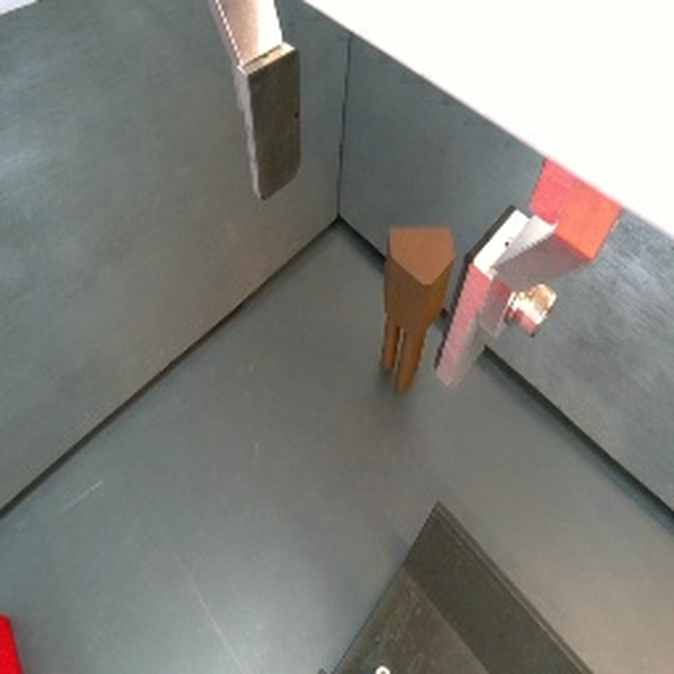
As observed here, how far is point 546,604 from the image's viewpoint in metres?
0.26

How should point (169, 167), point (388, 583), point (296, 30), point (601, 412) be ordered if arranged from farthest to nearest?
point (296, 30) > point (169, 167) > point (601, 412) > point (388, 583)

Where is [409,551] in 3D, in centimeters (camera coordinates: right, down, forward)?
(5.1, 10.0, 25.9)

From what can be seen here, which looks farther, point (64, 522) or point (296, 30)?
point (296, 30)

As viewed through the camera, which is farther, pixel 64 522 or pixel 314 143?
pixel 314 143

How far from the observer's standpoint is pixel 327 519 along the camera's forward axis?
0.28 m

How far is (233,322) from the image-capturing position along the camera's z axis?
35.9 centimetres

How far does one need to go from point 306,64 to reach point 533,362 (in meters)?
0.28

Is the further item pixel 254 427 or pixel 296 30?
pixel 296 30

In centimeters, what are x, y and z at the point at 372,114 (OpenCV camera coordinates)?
(4.1, -16.0, 38.8)

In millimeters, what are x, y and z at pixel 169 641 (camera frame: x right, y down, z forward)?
(-96, 137, 247)

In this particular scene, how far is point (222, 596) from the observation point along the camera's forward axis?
0.850 feet

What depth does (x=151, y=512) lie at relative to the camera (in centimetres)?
28.4

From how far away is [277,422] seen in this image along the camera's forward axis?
0.32 meters

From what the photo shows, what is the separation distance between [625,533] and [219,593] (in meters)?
0.27

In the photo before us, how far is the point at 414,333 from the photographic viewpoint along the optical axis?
27.5 centimetres

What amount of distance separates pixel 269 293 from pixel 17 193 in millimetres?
190

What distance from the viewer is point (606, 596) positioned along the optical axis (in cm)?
25.9

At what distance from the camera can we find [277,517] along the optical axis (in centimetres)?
28.2

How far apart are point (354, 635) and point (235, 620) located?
0.240 feet

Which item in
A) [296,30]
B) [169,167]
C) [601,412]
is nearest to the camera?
[601,412]

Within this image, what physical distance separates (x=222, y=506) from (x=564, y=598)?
0.746 feet

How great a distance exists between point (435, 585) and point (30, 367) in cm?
29.0
